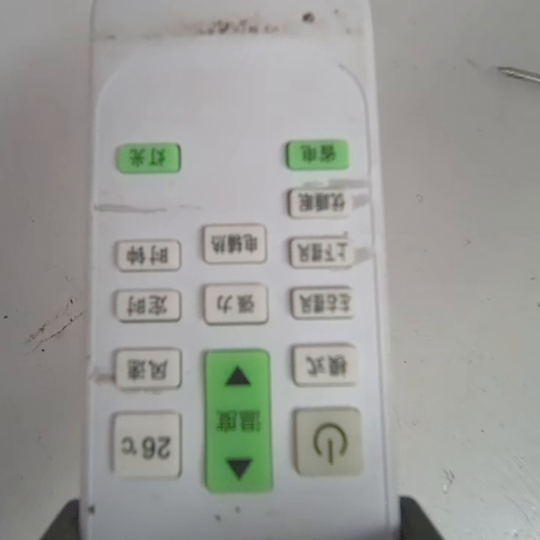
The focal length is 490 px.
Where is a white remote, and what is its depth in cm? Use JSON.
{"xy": [237, 479], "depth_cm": 8.3}
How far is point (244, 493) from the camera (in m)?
0.08
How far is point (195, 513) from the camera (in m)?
0.08
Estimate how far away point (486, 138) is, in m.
0.28
